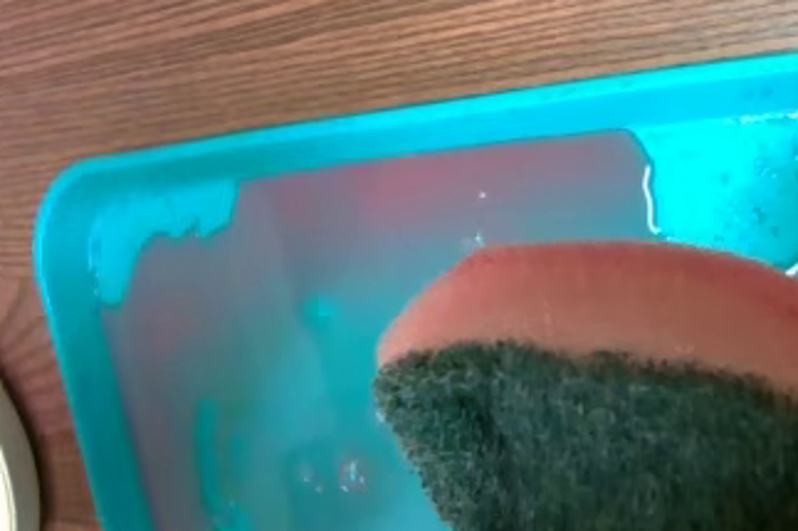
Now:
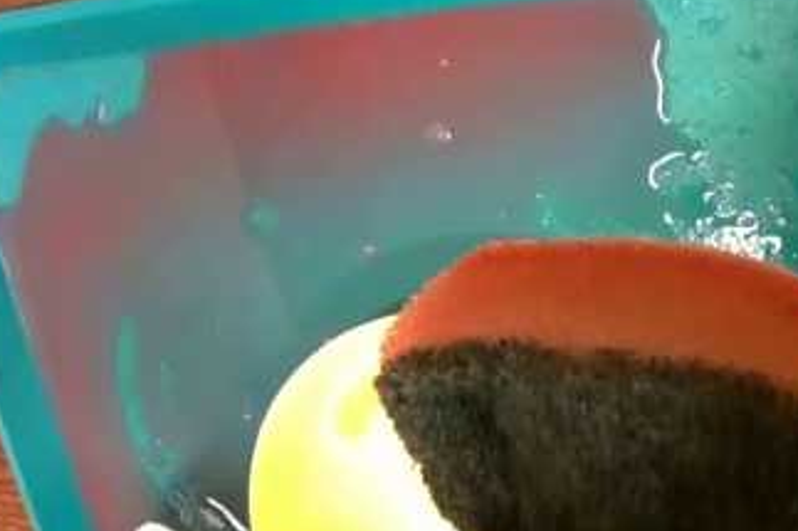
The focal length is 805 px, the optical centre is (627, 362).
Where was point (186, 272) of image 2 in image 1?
[260, 357]
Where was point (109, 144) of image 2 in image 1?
[203, 253]
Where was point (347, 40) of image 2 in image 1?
[399, 170]
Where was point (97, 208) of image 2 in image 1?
[189, 305]
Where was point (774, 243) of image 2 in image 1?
hidden
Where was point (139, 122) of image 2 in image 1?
[228, 235]
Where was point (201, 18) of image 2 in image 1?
[283, 154]
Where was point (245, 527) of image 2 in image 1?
out of view
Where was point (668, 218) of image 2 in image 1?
hidden
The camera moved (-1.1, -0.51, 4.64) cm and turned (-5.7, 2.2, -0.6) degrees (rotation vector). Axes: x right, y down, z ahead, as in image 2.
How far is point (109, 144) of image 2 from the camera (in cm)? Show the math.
In image 1: (203, 253)
Lens distortion: small
With the camera's turn undone = (203, 253) rotated by (5.7, -2.2, 0.6) degrees = (156, 162)
Disparity in x = 156 − 109 = 47 px
Pixels from centre = 156 − 627 = -471 px
Depth = (focal length × move right − pixels from centre × move ahead) ÷ disparity = (805 × (-1.1) − (-471) × 4.64) ÷ 47 = (-885.5 − (-2185.44)) ÷ 47 = 1299.94 ÷ 47 = 27.7 cm
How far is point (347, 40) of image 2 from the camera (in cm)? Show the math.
In image 1: (399, 170)
Lens distortion: small
With the camera's turn undone = (399, 170) rotated by (5.7, -2.2, 0.6) degrees = (360, 77)
Disparity in y = 77 − 40 = 37 px
Pixels from centre = 77 − 362 = -285 px
Depth = (focal length × move down − pixels from centre × move ahead) ÷ disparity = (805 × (-0.51) − (-285) × 4.64) ÷ 37 = (-410.55 − (-1322.4)) ÷ 37 = 911.85 ÷ 37 = 24.6 cm
